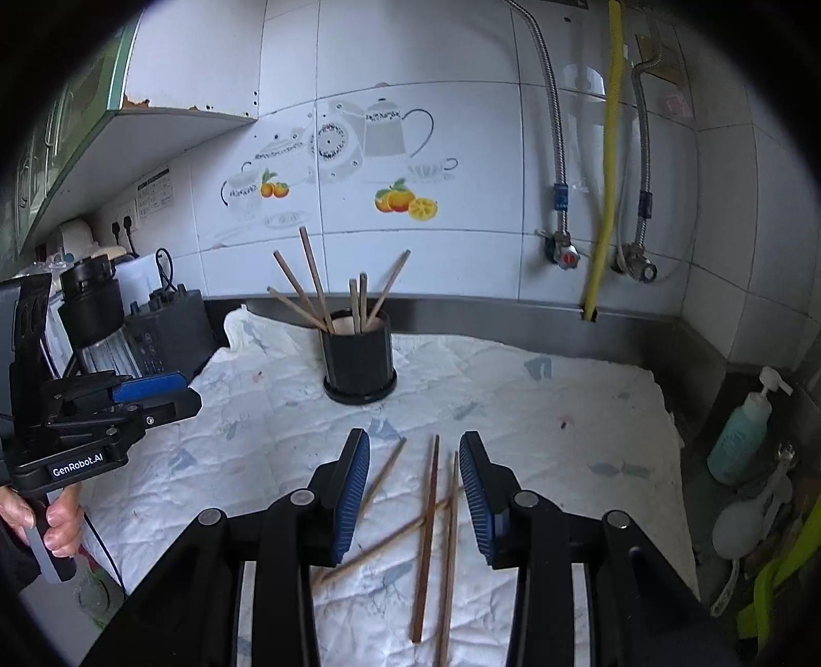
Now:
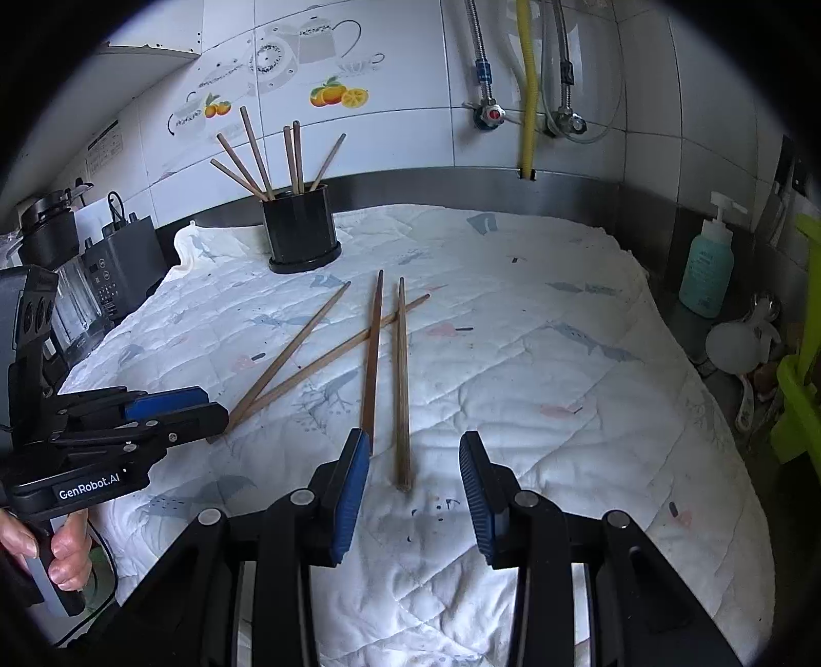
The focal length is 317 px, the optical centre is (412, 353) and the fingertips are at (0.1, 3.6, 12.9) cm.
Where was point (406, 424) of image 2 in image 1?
[447, 623]
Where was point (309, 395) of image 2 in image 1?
[369, 579]
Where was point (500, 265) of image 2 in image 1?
[549, 432]
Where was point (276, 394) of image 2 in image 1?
[341, 574]
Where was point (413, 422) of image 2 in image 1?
[453, 619]
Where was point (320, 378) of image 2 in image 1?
[379, 564]
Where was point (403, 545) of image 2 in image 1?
out of view
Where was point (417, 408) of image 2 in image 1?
[458, 608]
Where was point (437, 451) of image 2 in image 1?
[467, 645]
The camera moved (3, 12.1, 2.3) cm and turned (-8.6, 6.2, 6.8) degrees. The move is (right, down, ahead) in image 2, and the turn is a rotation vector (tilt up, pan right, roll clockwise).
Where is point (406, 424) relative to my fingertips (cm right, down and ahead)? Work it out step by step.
In image 1: (447, 623)
Lens distortion: too large to triangulate
Estimated depth ≈ 16.7 cm
Right of the camera = (x - centre x) · depth / focal length = (406 - 412) · 16.7 / 317 = -0.3 cm
Down from the camera = (y - centre y) · depth / focal length = (424 - 353) · 16.7 / 317 = 3.7 cm
Offset = (right, down, depth) - fingertips = (-0.3, 3.7, 16.7) - (0.1, 3.6, 12.9) = (-0.4, 0.1, 3.8) cm
If I closed now, would that point be between the fingertips? no
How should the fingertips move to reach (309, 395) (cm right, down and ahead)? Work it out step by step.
In image 1: (369, 579)
Lens distortion: too large to triangulate
Estimated depth ≈ 19.3 cm
Right of the camera ≈ -6.6 cm
Down from the camera ≈ 2.7 cm
Offset = (right, down, depth) - fingertips = (-6.6, 2.7, 19.3) - (0.1, 3.6, 12.9) = (-6.7, -0.9, 6.4) cm
If I closed now, would that point be between the fingertips? no
